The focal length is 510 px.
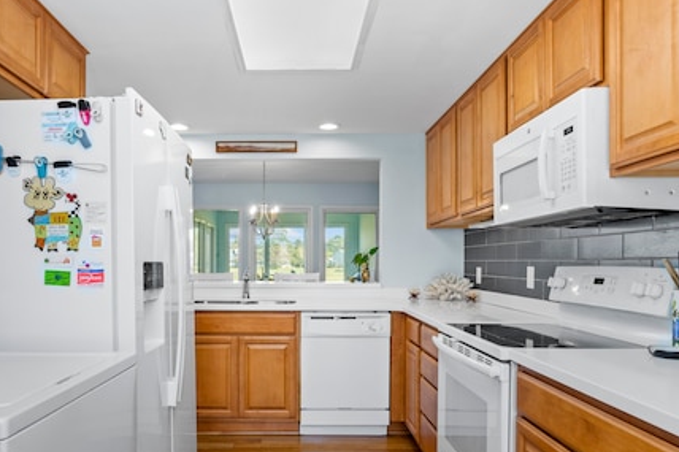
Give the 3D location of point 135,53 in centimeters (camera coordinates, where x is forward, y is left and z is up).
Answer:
(238, 96, 80)

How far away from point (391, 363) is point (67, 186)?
2.43 meters

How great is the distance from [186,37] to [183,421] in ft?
5.57

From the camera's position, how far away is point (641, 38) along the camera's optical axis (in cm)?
160

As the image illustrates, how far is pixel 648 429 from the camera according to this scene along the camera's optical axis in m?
1.07

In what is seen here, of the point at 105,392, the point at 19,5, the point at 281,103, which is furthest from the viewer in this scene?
the point at 281,103

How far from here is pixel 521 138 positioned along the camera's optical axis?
2148 millimetres

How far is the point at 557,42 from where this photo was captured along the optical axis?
205 cm

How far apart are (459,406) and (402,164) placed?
2242 millimetres

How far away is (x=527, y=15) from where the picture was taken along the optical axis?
2.16m

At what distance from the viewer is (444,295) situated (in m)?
3.61

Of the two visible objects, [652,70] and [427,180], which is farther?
[427,180]

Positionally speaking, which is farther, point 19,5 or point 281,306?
point 281,306

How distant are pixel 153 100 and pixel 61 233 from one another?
1686 mm

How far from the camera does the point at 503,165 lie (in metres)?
2.36

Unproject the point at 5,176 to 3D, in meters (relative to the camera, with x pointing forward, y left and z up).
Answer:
(1.59, 1.09, 0.16)

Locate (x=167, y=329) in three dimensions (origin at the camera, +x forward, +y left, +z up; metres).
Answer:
(1.96, 0.69, -0.41)

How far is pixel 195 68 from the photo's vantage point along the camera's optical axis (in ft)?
8.52

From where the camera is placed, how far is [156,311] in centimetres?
189

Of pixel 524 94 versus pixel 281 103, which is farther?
pixel 281 103

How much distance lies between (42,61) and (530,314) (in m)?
2.59

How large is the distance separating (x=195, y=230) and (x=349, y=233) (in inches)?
79.3

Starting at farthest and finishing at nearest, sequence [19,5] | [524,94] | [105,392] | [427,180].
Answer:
[427,180] > [524,94] > [19,5] > [105,392]
